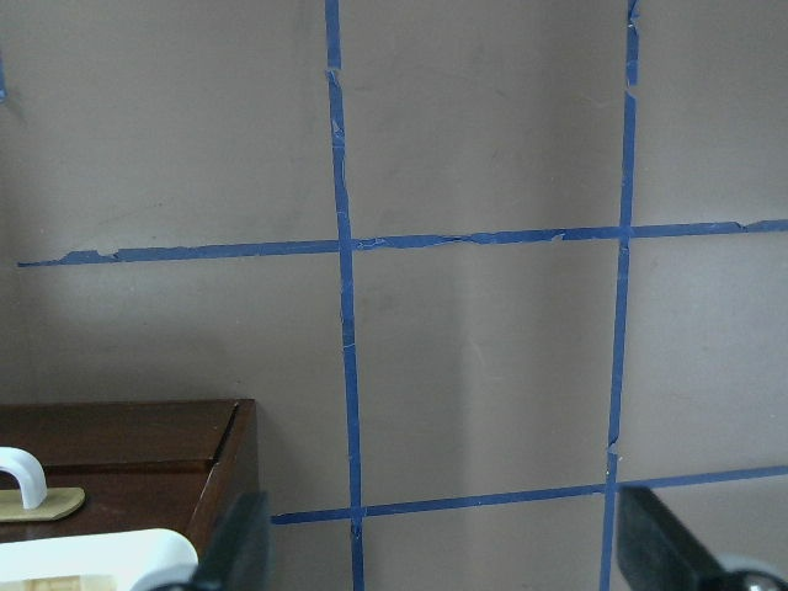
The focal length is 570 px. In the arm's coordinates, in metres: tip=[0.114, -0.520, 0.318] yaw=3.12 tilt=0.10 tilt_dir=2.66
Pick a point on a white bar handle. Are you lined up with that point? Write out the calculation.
White bar handle: pixel (17, 462)
Where the gripper would land: (376, 312)
Offset right in the image ≈ -0.204 m
Offset up in the image ≈ -0.049 m
Image right, in the arm's axes = (cos(yaw), sin(yaw)) = (cos(3.12), sin(3.12)) = (-1.000, 0.022)
Image up, in the arm's axes = (-sin(yaw), cos(yaw)) = (-0.022, -1.000)
Move = offset right * image right + offset up * image up = -0.204 * (-1.000, 0.022) + (-0.049) * (-0.022, -1.000) = (0.205, 0.045) m
Target = tip + move = (0.114, -0.520) + (0.205, 0.045) = (0.319, -0.475) m
Distance to move = sqrt(0.205^2 + 0.045^2) = 0.210 m
Lined up (within 0.02 m)? 0.210 >= 0.02, so no
